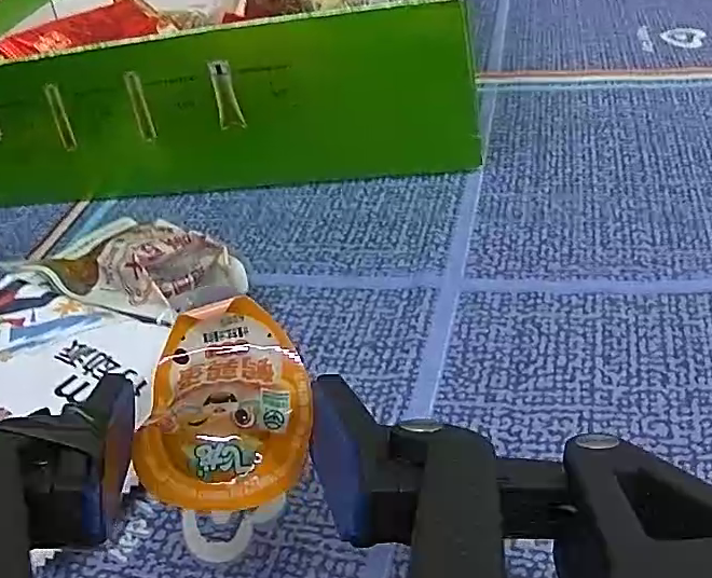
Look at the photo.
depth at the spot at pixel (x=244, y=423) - 5 in.
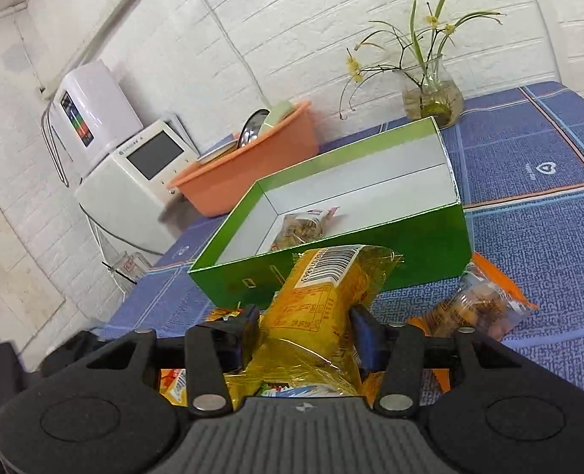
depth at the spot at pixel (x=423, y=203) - 13 in.
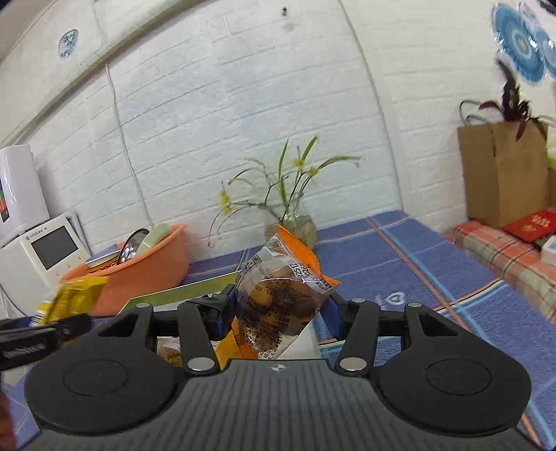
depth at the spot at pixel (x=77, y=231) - 27 in.
